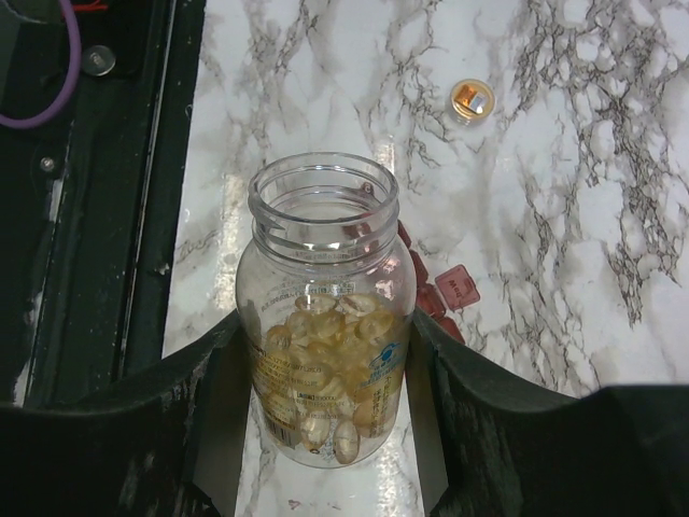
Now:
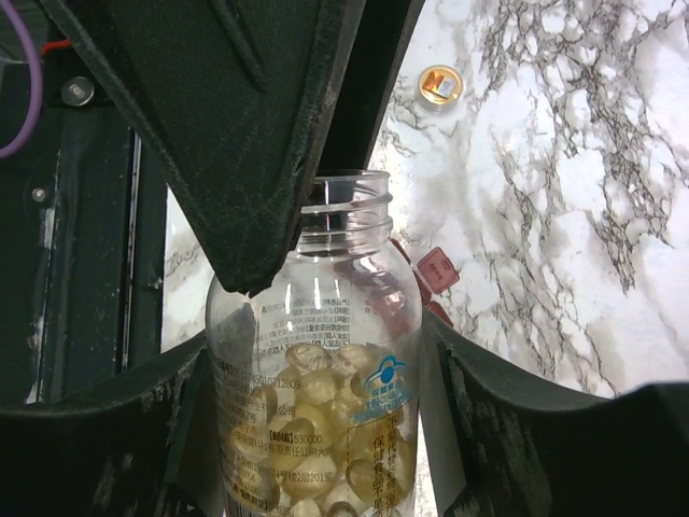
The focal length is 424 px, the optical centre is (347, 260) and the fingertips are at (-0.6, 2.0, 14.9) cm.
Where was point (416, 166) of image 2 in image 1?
[439, 178]
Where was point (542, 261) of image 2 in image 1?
[554, 286]
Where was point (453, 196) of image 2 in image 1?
[474, 213]
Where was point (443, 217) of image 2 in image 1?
[462, 232]
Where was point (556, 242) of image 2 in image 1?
[569, 269]
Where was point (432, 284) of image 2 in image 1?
[448, 300]
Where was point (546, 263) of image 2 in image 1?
[558, 289]
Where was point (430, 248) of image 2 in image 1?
[448, 263]
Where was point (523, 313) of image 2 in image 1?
[532, 337]
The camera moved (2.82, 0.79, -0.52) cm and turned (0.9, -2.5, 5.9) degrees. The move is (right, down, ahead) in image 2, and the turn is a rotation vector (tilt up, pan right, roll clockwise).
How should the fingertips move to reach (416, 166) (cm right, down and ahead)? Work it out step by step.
In image 1: (439, 178)
Lens distortion: small
Without the rotation = (439, 178) rotated by (-0.9, 2.5, -5.9) degrees = (450, 174)
Parallax in x = 450 − 416 = 34 px
Pixels from centre = 450 − 347 = 103 px
Depth = (focal length × move right − pixels from centre × move ahead) / parallax = (424 × 2.82 − 103 × (-0.52)) / 34 = (1195.68 − (-53.56)) / 34 = 1249.24 / 34 = 36.7 cm
Right of the camera = (x − centre x) × depth / focal length = (416 − 347) × 36.7 / 424 = 6.0 cm
Down from the camera = (y − centre y) × depth / focal length = (166 − 260) × 36.7 / 424 = -8.1 cm
Offset = (right, down, depth) − fingertips = (6.0, -8.1, 36.7) − (-0.6, 2.0, 14.9) = (6.6, -10.1, 21.8) cm
Would the fingertips close on that exact spot? no
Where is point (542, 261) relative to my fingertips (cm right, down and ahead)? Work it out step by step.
In image 1: (554, 286)
Lens distortion: small
Without the rotation = (554, 286) rotated by (-0.9, 2.5, -5.9) degrees = (580, 270)
Parallax in x = 580 − 542 = 38 px
Pixels from centre = 580 − 347 = 233 px
Depth = (focal length × move right − pixels from centre × move ahead) / parallax = (424 × 2.82 − 233 × (-0.52)) / 38 = (1195.68 − (-121.16)) / 38 = 1316.84 / 38 = 34.7 cm
Right of the camera = (x − centre x) × depth / focal length = (542 − 347) × 34.7 / 424 = 16.0 cm
Down from the camera = (y − centre y) × depth / focal length = (261 − 260) × 34.7 / 424 = 0.1 cm
Offset = (right, down, depth) − fingertips = (16.0, 0.1, 34.7) − (-0.6, 2.0, 14.9) = (16.6, -1.9, 19.8) cm
Would the fingertips close on that exact spot? no
